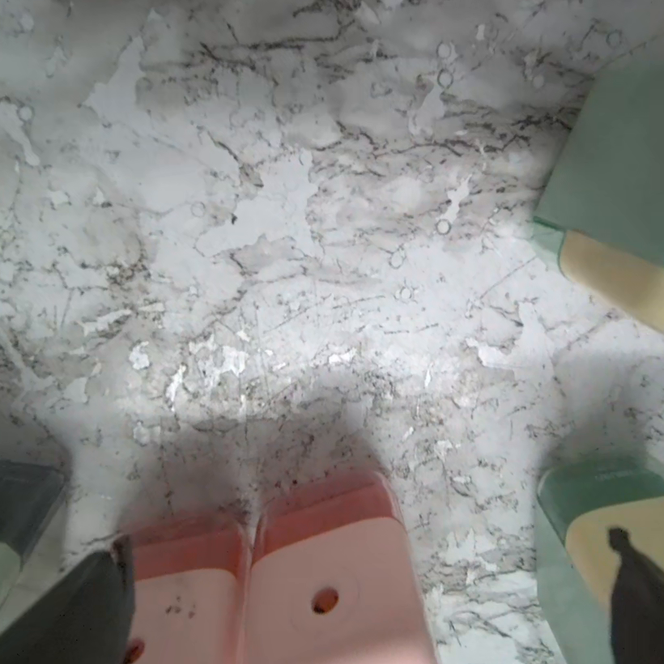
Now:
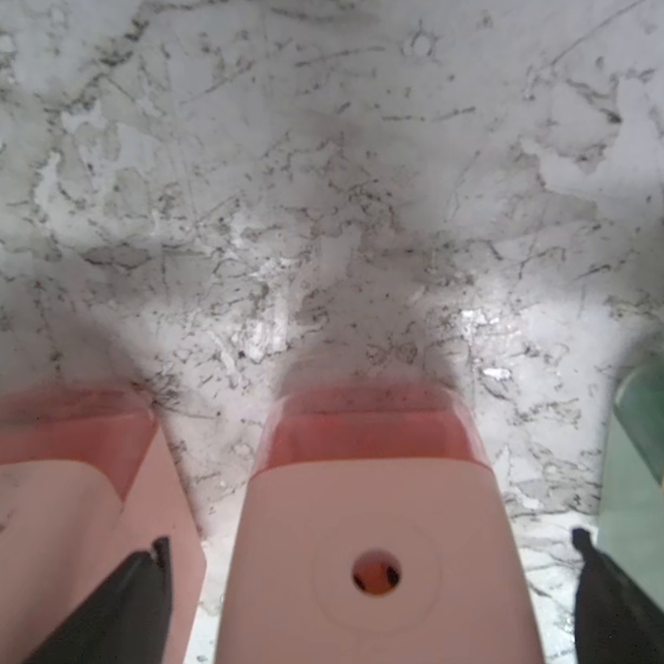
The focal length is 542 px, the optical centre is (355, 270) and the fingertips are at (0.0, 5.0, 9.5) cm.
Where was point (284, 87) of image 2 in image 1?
[326, 320]
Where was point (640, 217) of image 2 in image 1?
[540, 377]
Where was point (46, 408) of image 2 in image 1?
[163, 531]
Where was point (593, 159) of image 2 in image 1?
[509, 346]
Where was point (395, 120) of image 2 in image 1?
[391, 333]
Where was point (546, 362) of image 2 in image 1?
[492, 469]
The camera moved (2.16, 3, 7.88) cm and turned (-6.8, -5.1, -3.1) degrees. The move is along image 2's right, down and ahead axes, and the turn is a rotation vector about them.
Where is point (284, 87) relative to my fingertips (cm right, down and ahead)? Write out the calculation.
Match in image 1: (326, 320)
Lens distortion: small, but non-square pixels can throw off triangulation
Depth ≈ 11.5 cm
Right of the camera ≈ -1.5 cm
Down from the camera ≈ -3.6 cm
From the fingertips = (right, down, depth) − fingertips = (-1.5, -3.6, 11.5) − (0.0, 5.0, 9.5) = (-1.5, -8.6, 2.0) cm
Between the fingers? no
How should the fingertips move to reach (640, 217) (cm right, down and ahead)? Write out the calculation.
Match in image 1: (540, 377)
Lens distortion: small, but non-square pixels can throw off triangulation
Depth ≈ 12.7 cm
Right of the camera = (x − centre x) × depth / focal length = (640 − 355) × 12.7 / 542 = 6.7 cm
Down from the camera = (y − centre y) × depth / focal length = (217 − 270) × 12.7 / 542 = -1.2 cm
From the fingertips = (right, down, depth) − fingertips = (6.7, -1.2, 12.7) − (0.0, 5.0, 9.5) = (6.7, -6.2, 3.2) cm
Between the fingers? no
